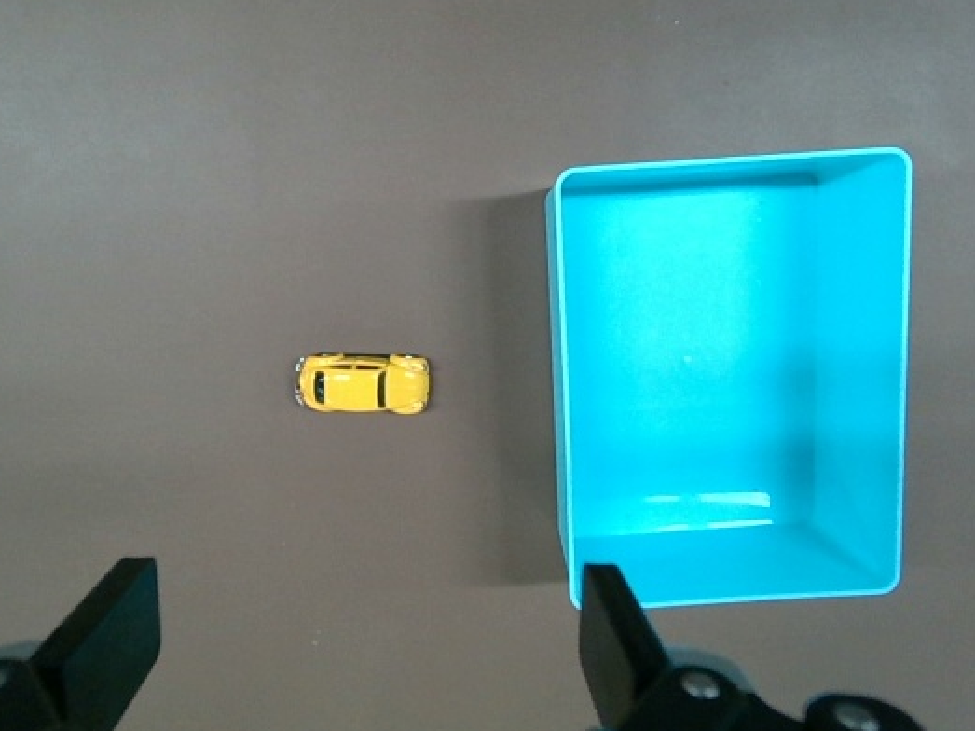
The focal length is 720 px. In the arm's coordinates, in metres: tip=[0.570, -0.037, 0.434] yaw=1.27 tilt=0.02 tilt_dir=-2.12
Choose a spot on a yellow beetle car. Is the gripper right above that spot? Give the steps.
Yellow beetle car: at (334, 381)
Spot straight below the gripper: (416, 327)
Gap right in the picture ≈ -0.065 m
Gap up in the picture ≈ -0.037 m
Picture right, in the arm's axes = (cos(yaw), sin(yaw)) = (cos(1.27), sin(1.27)) = (0.296, 0.955)
Picture up, in the arm's axes = (-sin(yaw), cos(yaw)) = (-0.955, 0.296)
Move = gap right × picture right + gap up × picture up = -0.065 × (0.296, 0.955) + (-0.037) × (-0.955, 0.296) = (0.016, -0.073) m
New position = tip + move = (0.570, -0.037) + (0.016, -0.073) = (0.586, -0.110) m
Distance to move = √(0.016² + (-0.073)²) = 0.075 m
Lined up (within 0.02 m)? 0.075 ≥ 0.02, so no
